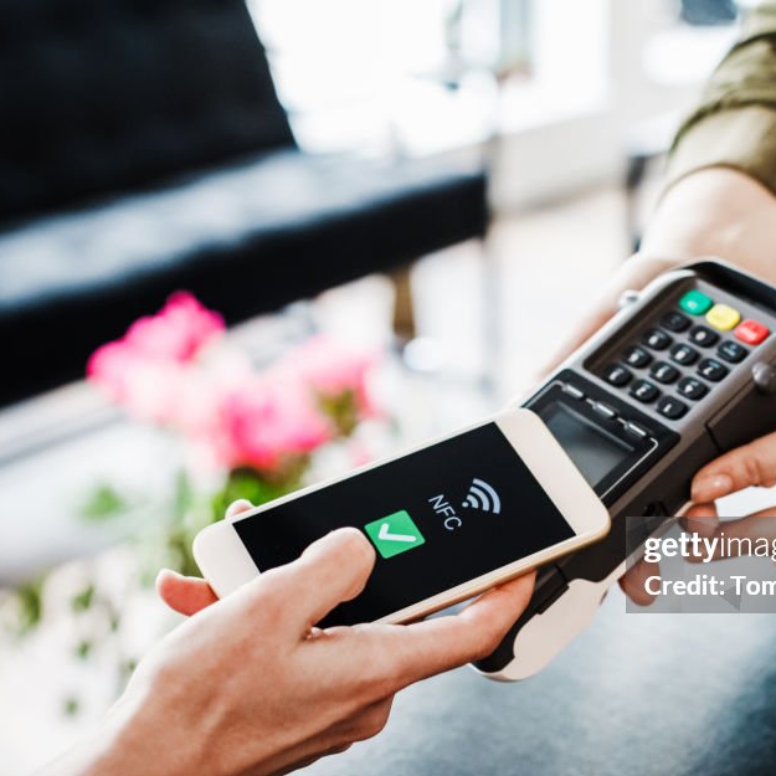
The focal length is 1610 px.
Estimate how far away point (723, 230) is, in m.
0.637
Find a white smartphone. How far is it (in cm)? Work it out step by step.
Location: (426, 520)
Edge pixels: (196, 563), (590, 489)
Size in the image = sqrt((590 - 196)^2 + (563 - 489)^2) = 401 px
True size ≈ 13.0 cm
Distance = focal length * true size / size in the image = 1610 * 13.0 / 401 = 52.2 cm
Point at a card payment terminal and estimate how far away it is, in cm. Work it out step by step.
Location: (662, 421)
Edge pixels: (483, 669), (765, 283)
Size in the image = sqrt((765 - 483)^2 + (669 - 283)^2) = 478 px
True size ≈ 16.4 cm
Distance = focal length * true size / size in the image = 1610 * 16.4 / 478 = 55.2 cm
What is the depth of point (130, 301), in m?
1.182
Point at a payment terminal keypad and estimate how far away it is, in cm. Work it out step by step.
Location: (689, 350)
Edge pixels: (615, 388), (762, 309)
Size in the image = sqrt((762 - 615)^2 + (388 - 309)^2) = 167 px
True size ≈ 5.9 cm
Distance = focal length * true size / size in the image = 1610 * 5.9 / 167 = 56.9 cm
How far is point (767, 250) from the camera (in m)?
0.642
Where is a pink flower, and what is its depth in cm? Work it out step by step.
Location: (159, 363)
Edge pixels: (124, 406), (203, 307)
Size in the image = sqrt((203 - 124)^2 + (406 - 307)^2) = 127 px
True size ≈ 7.3 cm
Distance = focal length * true size / size in the image = 1610 * 7.3 / 127 = 92.5 cm
